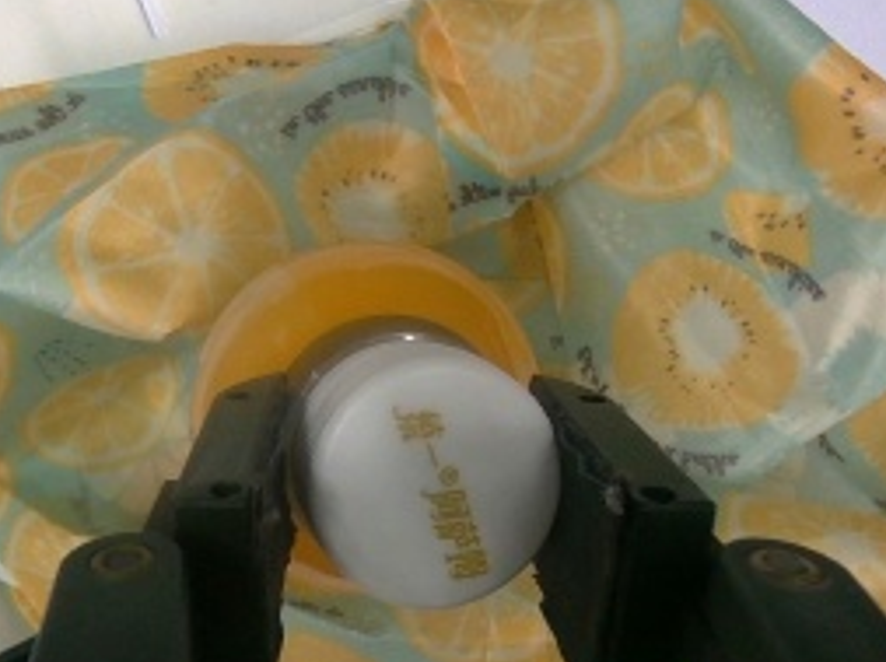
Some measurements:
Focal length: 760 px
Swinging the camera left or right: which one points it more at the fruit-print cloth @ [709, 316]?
right
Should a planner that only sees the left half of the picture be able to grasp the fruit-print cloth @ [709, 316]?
no
